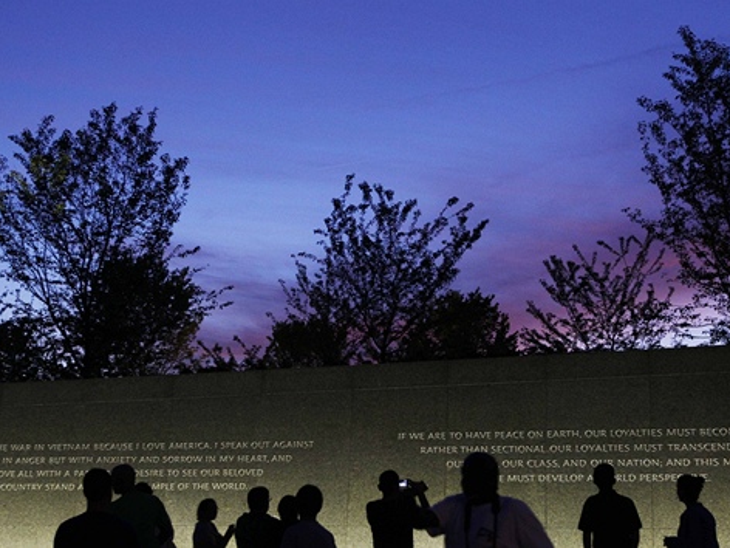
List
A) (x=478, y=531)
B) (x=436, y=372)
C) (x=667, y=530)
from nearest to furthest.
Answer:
(x=478, y=531) → (x=667, y=530) → (x=436, y=372)

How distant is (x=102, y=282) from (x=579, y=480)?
21.6m

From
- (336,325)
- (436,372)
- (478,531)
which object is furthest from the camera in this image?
(336,325)

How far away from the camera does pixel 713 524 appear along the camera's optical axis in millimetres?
9447

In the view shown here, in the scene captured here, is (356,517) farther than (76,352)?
No

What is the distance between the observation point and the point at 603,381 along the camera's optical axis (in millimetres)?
16433

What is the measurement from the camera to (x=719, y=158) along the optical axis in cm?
2830

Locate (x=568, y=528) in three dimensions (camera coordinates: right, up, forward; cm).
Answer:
(281, -352, 1586)

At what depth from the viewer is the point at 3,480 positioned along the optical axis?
2128 cm

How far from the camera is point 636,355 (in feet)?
53.8

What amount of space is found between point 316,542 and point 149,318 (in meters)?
28.8

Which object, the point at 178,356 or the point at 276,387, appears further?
the point at 178,356

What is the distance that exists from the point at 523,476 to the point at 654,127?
617 inches

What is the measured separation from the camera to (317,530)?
7767 millimetres

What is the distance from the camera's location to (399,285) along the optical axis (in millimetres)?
34640

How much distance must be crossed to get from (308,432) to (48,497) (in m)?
5.22

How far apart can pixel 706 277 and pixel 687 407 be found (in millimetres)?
13893

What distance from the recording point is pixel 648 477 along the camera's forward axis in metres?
15.5

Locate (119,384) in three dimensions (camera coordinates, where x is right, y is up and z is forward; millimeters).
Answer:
(-4376, -1976, 20739)

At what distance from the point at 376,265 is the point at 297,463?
16.8 m

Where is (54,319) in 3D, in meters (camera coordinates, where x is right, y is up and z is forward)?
(-9.32, -1.37, 34.99)

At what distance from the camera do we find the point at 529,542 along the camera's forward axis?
19.4 ft

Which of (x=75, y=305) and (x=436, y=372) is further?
(x=75, y=305)
